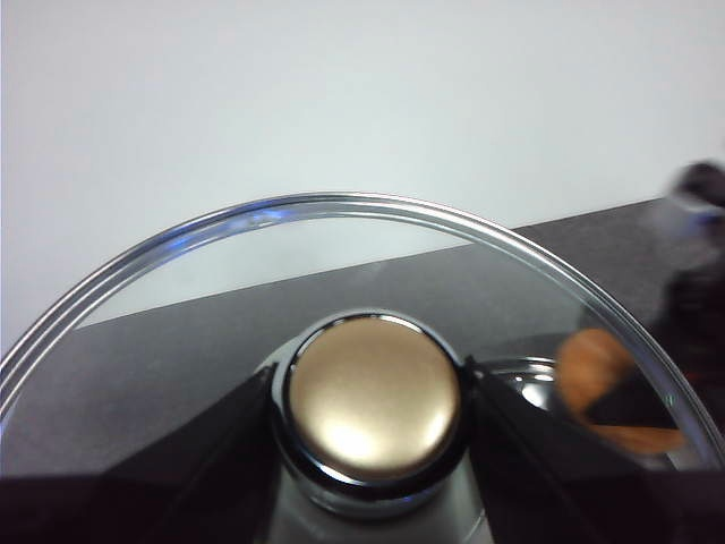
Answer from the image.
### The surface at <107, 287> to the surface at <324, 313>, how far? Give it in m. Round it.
0.65

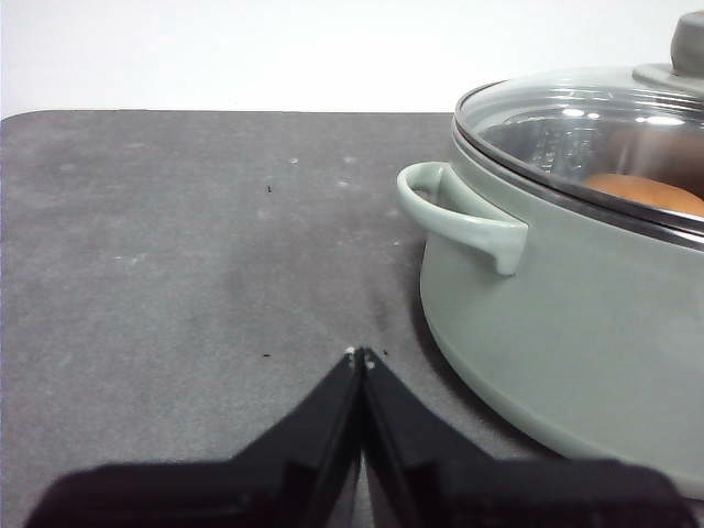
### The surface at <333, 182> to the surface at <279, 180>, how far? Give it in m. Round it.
0.06

